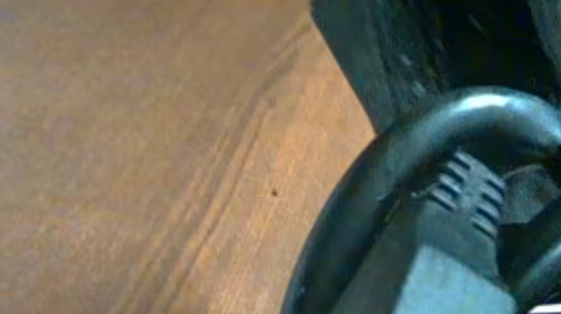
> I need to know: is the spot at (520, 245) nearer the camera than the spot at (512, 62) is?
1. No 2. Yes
2
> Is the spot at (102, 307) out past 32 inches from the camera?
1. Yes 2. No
2
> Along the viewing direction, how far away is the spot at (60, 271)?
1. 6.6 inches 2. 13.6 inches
2
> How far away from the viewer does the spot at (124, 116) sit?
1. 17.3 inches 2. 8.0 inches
1
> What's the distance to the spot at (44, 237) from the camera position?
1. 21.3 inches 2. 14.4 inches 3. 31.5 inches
2
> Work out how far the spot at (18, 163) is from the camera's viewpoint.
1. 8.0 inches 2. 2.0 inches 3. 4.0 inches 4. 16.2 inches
4
